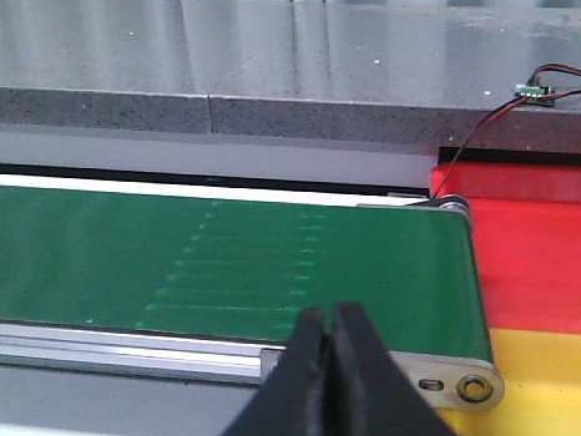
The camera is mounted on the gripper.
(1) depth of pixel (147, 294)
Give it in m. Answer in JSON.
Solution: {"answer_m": 0.342}
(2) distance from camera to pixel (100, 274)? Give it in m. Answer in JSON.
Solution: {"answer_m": 0.361}
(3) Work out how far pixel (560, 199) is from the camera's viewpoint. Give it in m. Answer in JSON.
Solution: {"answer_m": 0.563}
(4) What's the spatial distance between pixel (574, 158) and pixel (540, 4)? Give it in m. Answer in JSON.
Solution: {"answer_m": 0.591}
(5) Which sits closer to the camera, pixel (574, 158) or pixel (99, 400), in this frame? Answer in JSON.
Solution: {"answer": "pixel (99, 400)"}
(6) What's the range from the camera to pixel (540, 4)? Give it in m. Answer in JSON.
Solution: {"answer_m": 1.025}
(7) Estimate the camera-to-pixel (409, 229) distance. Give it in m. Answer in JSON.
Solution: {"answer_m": 0.396}
